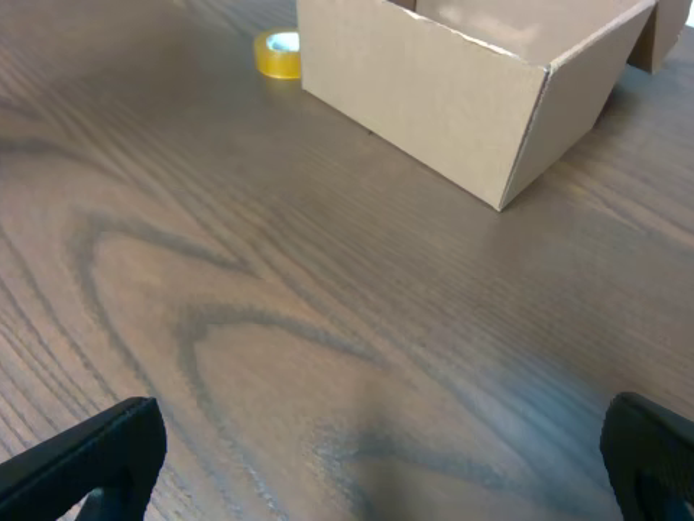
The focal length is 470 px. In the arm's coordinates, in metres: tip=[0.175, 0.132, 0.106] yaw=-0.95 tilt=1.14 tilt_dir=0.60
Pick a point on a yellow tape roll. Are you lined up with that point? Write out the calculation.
Yellow tape roll: at (276, 55)
Where the gripper would land if lowered vertically: below the picture
Error right in the picture ~ -0.081 m
Error up in the picture ~ 0.332 m
Picture right, in the arm's axes = (cos(yaw), sin(yaw)) = (cos(-0.95), sin(-0.95)) = (0.582, -0.813)
Picture up, in the arm's axes = (-sin(yaw), cos(yaw)) = (0.813, 0.582)
Move = error right * picture right + error up * picture up = -0.081 * (0.582, -0.813) + 0.332 * (0.813, 0.582) = (0.223, 0.259) m
Goal = tip + move = (0.175, 0.132) + (0.223, 0.259) = (0.398, 0.391) m
Distance to move = sqrt(0.223**2 + 0.259**2) = 0.342 m
Lined up (within 0.02 m)? 0.342 >= 0.02, so no
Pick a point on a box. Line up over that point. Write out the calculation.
Box: at (473, 78)
Where the gripper would land if lowered vertically: below the picture
Error right in the picture ~ 0.052 m
Error up in the picture ~ 0.212 m
Picture right, in the arm's axes = (cos(yaw), sin(yaw)) = (cos(-0.95), sin(-0.95)) = (0.582, -0.813)
Picture up, in the arm's axes = (-sin(yaw), cos(yaw)) = (0.813, 0.582)
Move = error right * picture right + error up * picture up = 0.052 * (0.582, -0.813) + 0.212 * (0.813, 0.582) = (0.203, 0.081) m
Goal = tip + move = (0.175, 0.132) + (0.203, 0.081) = (0.378, 0.213) m
Distance to move = sqrt(0.203**2 + 0.081**2) = 0.219 m
Already lined up (within 0.02 m)? 0.219 >= 0.02, so no
